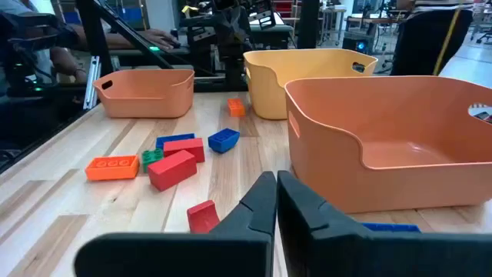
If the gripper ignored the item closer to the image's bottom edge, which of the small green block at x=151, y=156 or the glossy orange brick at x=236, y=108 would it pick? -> the glossy orange brick
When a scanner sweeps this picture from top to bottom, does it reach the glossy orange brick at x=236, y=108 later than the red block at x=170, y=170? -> no
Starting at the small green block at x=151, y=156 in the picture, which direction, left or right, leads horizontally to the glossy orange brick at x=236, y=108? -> right
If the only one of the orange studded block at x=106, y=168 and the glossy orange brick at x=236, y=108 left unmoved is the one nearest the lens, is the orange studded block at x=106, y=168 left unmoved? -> yes
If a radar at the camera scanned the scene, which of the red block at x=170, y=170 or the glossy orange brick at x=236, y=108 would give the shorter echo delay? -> the red block
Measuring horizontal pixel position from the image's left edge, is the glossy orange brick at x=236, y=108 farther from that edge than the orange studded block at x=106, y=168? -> yes
